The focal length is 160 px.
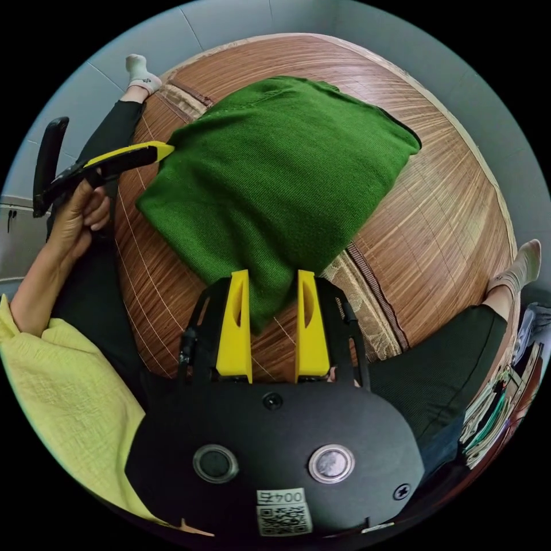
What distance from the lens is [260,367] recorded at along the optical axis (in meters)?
0.203

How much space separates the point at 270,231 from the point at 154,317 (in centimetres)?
22.8

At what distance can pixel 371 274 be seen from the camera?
0.587ft

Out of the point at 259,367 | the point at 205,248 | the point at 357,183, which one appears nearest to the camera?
the point at 357,183

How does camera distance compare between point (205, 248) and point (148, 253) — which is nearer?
point (205, 248)

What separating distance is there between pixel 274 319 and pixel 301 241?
0.323 feet

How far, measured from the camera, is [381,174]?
0.414ft

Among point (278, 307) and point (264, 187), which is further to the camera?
point (278, 307)

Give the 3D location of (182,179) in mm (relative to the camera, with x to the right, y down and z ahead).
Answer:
(-110, -120, 155)

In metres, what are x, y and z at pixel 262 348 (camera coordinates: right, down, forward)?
(-0.014, 0.090, 0.198)

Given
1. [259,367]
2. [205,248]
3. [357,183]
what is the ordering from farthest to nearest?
[259,367] > [205,248] > [357,183]

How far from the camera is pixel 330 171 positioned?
0.132 m

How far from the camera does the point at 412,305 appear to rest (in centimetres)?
17.7

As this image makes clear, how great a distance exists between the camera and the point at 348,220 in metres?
0.138

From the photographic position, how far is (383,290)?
17.9 centimetres

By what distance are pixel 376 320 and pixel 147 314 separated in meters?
0.350

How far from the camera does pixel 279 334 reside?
0.634 ft

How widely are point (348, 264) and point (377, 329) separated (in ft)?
0.319

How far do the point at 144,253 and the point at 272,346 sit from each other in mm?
243

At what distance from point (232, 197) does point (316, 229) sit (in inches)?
3.58

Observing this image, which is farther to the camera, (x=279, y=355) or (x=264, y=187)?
(x=279, y=355)

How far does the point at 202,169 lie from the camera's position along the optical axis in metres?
0.147

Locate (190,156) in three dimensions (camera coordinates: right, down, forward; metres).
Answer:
(-0.101, -0.150, 0.147)
